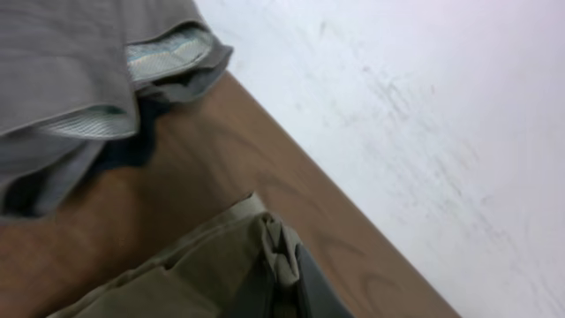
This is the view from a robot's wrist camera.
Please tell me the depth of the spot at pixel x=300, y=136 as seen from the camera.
41.8 centimetres.

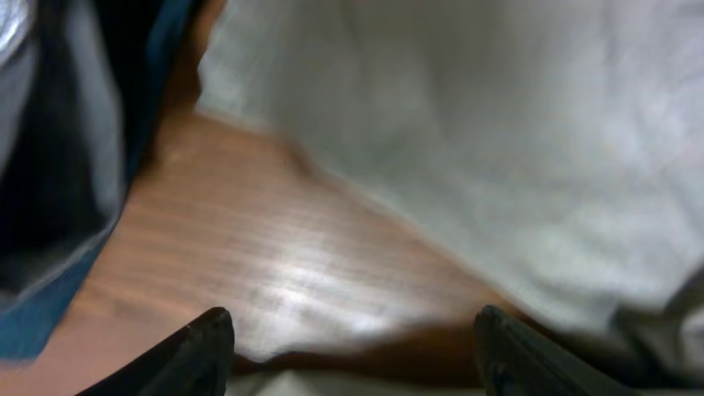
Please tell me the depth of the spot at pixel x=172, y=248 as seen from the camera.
16.7 centimetres.

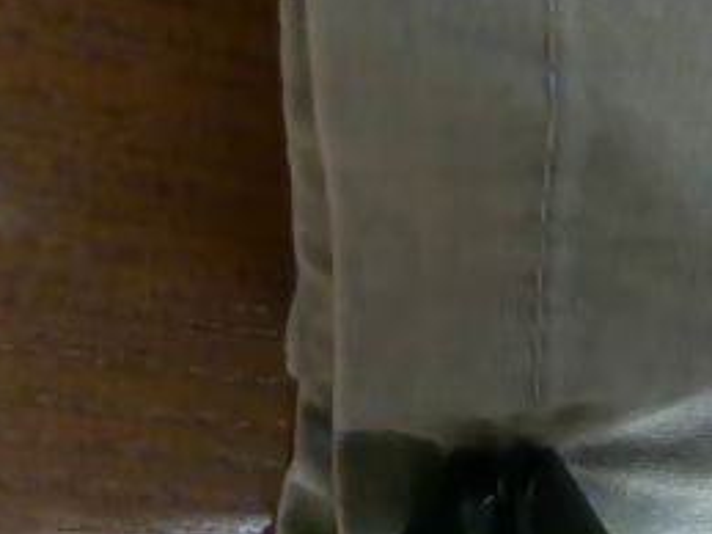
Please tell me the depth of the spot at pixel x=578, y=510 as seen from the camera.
7.6 centimetres.

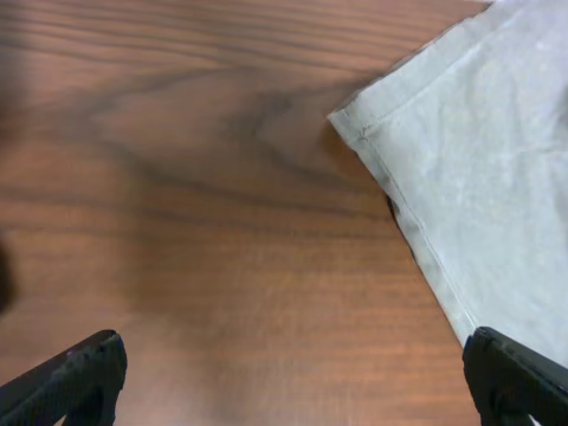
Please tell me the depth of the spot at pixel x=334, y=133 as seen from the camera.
21.8 centimetres.

